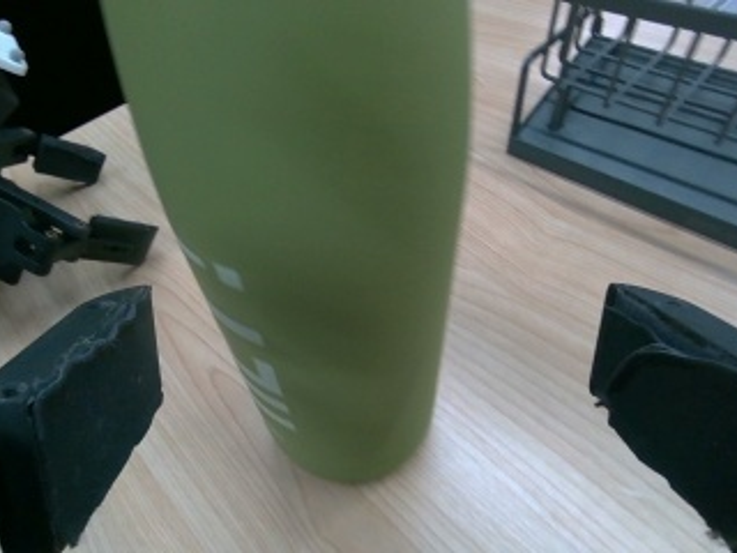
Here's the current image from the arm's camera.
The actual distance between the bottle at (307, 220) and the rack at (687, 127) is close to 28.0 centimeters.
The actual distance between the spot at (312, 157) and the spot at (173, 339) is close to 19.3 centimeters.
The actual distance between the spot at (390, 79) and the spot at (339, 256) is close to 3.5 centimeters.
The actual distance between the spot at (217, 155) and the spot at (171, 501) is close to 16.7 centimeters.
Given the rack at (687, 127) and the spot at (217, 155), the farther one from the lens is the rack at (687, 127).
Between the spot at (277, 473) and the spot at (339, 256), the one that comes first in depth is the spot at (339, 256).
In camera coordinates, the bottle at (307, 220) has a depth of 9.3 centimeters.
